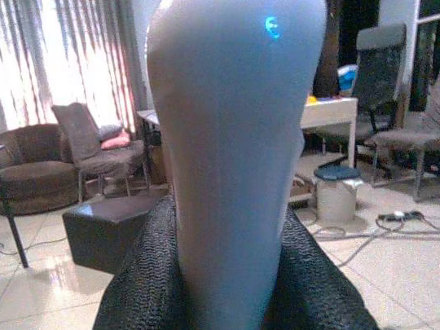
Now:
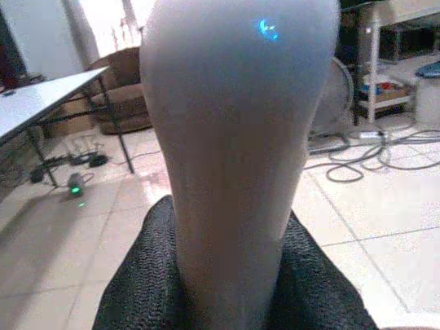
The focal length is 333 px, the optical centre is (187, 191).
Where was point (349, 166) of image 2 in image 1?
hidden
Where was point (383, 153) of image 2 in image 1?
hidden
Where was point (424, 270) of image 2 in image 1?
out of view
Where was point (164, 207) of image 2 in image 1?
on the gripper
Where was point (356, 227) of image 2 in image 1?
out of view
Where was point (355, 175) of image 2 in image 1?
hidden
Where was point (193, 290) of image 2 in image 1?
on the gripper
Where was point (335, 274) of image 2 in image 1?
on the gripper
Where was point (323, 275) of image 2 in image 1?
on the gripper
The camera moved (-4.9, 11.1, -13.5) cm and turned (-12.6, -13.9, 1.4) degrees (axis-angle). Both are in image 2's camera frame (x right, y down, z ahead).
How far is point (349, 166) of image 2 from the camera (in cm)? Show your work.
In image 1: hidden, so can't triangulate
Depth ≈ 150.0 cm
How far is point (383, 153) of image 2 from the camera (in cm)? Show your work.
In image 1: hidden, so can't triangulate
Depth ≈ 152.8 cm
